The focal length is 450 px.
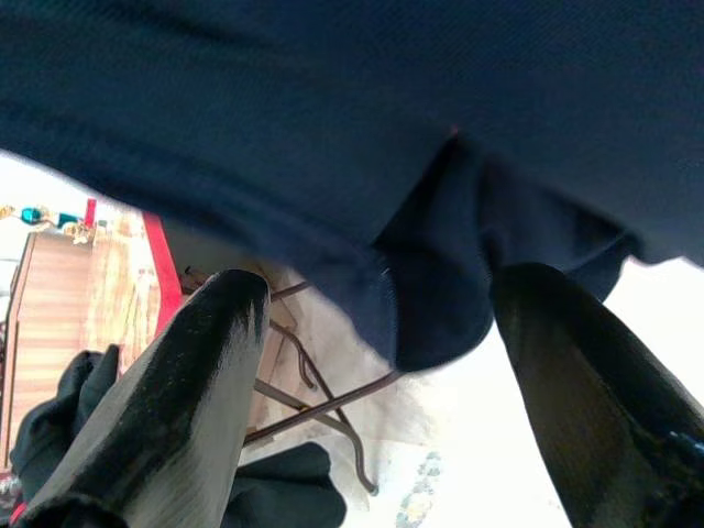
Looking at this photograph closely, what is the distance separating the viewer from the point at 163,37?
6.7 centimetres

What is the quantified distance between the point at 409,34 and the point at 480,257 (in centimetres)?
7.0

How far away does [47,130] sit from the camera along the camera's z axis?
0.244 ft

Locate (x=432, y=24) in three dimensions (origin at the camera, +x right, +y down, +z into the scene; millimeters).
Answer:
(11, -34, 62)

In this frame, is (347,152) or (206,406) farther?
(347,152)

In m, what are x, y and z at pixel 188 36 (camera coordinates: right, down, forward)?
(-0.026, -0.034, 0.067)

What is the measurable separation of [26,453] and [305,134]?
2.269ft

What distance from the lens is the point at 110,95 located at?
2.86 inches

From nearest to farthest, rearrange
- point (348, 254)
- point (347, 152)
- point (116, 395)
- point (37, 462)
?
point (116, 395), point (347, 152), point (348, 254), point (37, 462)

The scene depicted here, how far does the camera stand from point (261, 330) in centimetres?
10.2

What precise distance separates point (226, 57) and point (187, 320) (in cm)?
4.3

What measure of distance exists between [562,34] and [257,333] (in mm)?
78

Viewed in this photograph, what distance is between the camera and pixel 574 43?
2.49 inches

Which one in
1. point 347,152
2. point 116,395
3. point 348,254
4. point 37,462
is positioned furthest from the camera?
point 37,462

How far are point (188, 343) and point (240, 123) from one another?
0.128 ft

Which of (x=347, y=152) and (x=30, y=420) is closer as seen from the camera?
(x=347, y=152)

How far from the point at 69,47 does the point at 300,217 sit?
0.05 meters

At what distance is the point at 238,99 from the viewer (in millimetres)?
75

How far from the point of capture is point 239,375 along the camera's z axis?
80mm

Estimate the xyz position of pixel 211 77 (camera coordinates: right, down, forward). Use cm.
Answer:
(-2.4, -3.0, 7.2)

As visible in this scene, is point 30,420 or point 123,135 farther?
point 30,420

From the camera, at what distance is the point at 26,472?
1.797 ft

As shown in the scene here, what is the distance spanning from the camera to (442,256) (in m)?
0.12
